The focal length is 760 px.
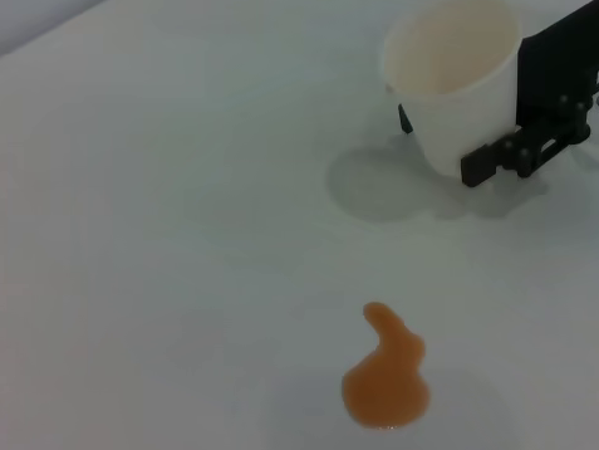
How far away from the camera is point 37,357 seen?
0.353 metres

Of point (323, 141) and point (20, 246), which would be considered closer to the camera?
point (20, 246)

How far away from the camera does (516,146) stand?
0.420 metres

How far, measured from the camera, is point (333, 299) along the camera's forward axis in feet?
1.270

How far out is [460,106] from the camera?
39.1cm

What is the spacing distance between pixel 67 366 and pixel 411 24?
246 mm

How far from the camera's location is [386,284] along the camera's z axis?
0.397 meters

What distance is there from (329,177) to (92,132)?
0.158 meters

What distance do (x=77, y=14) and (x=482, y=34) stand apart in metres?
0.365

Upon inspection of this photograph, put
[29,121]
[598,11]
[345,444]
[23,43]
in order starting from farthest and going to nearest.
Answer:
[23,43] > [29,121] > [598,11] > [345,444]

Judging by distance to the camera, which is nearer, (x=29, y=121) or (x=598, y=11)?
(x=598, y=11)

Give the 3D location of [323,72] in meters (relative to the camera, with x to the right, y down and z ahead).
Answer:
(0.018, -0.114, 0.566)

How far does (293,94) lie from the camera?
53.9 cm

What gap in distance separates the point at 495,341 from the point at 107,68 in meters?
0.345

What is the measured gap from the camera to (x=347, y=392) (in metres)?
0.343

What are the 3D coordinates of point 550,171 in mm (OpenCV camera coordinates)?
(156, -33, 479)

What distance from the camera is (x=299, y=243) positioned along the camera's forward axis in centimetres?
41.9

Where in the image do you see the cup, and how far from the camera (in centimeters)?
(456, 82), 42.0 centimeters
